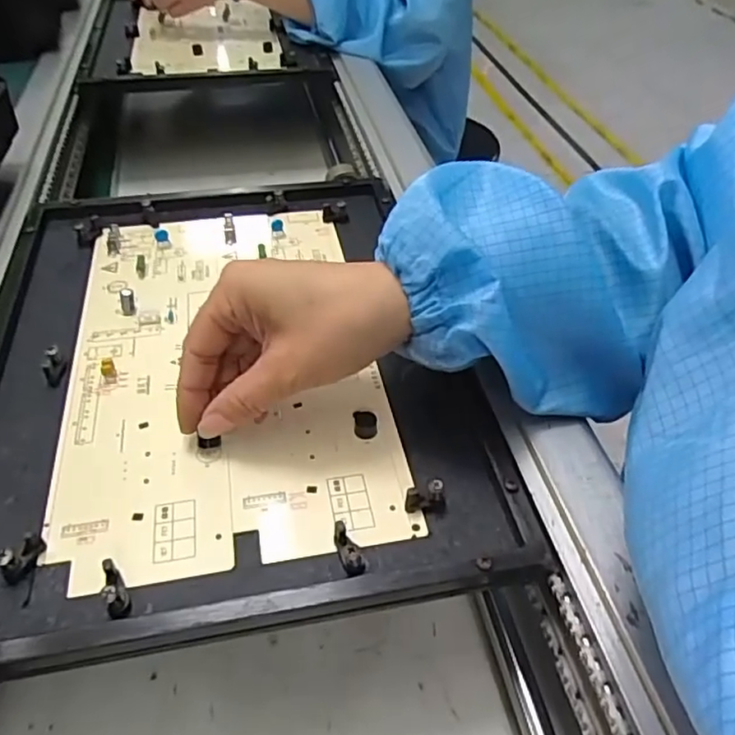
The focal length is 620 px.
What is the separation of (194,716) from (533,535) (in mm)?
204

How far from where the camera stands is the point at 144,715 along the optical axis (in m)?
0.325

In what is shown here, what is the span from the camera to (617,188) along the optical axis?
32.7cm

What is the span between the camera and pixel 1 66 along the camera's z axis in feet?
2.101

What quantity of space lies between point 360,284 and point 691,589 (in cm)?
17.4

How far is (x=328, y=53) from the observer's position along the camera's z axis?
698 mm

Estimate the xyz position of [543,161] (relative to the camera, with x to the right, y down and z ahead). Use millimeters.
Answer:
(571, -667, 2006)

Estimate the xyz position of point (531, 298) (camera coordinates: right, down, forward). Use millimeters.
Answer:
(77, -32, 290)

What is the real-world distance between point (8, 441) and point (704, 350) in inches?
12.67

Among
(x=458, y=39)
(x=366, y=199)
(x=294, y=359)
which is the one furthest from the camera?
(x=458, y=39)

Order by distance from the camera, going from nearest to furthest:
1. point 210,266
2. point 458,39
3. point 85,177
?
point 210,266 < point 85,177 < point 458,39

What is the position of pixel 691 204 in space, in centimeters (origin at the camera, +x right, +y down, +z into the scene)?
(15.4, -7.8, 29.5)

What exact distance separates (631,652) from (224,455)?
203 mm

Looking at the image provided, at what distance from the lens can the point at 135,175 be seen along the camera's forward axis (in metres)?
0.709

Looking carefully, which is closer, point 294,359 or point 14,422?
point 294,359

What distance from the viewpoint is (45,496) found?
299 millimetres

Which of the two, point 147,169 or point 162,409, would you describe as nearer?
point 162,409

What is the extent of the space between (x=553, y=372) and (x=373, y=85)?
0.512m

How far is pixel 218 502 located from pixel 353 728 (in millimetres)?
143

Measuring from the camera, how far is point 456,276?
0.275 meters

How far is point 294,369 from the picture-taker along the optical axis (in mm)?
279

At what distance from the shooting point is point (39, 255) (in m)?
0.420

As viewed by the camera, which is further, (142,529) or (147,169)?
(147,169)
